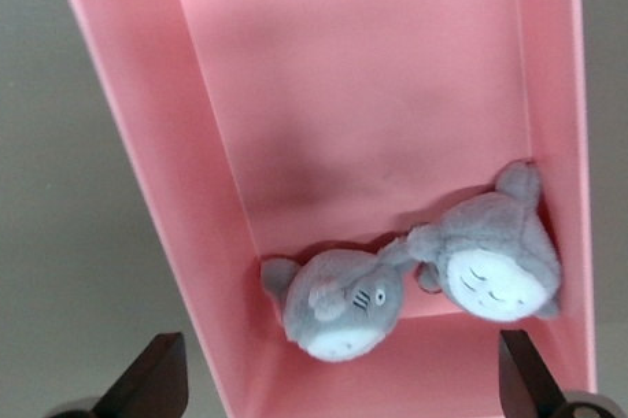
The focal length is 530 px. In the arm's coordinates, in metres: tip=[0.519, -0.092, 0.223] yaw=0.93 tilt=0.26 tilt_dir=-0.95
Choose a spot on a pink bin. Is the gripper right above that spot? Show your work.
Pink bin: at (324, 73)
Going straight down, the gripper lands at: (383, 118)
Error right in the picture ≈ -0.040 m
Error up in the picture ≈ 0.032 m
Picture right, in the arm's axes = (cos(yaw), sin(yaw)) = (cos(0.93), sin(0.93)) = (0.598, 0.802)
Picture up, in the arm's axes = (-sin(yaw), cos(yaw)) = (-0.802, 0.598)
Move = error right × picture right + error up × picture up = -0.040 × (0.598, 0.802) + 0.032 × (-0.802, 0.598) = (-0.050, -0.013) m
Goal = tip + move = (0.519, -0.092) + (-0.050, -0.013) = (0.469, -0.105) m
Length of the move = √((-0.050)² + (-0.013)²) = 0.052 m
Lined up (within 0.02 m)? 0.052 ≥ 0.02, so no
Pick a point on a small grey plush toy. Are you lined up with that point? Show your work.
Small grey plush toy: at (488, 255)
Going straight down, the gripper lands at: (383, 118)
Error right in the picture ≈ 0.069 m
Error up in the picture ≈ -0.068 m
Picture right, in the arm's axes = (cos(yaw), sin(yaw)) = (cos(0.93), sin(0.93)) = (0.598, 0.802)
Picture up, in the arm's axes = (-sin(yaw), cos(yaw)) = (-0.802, 0.598)
Move = error right × picture right + error up × picture up = 0.069 × (0.598, 0.802) + (-0.068) × (-0.802, 0.598) = (0.096, 0.015) m
Goal = tip + move = (0.519, -0.092) + (0.096, 0.015) = (0.615, -0.077) m
Length of the move = √(0.096² + 0.015²) = 0.097 m
Lined up (within 0.02 m)? 0.097 ≥ 0.02, so no
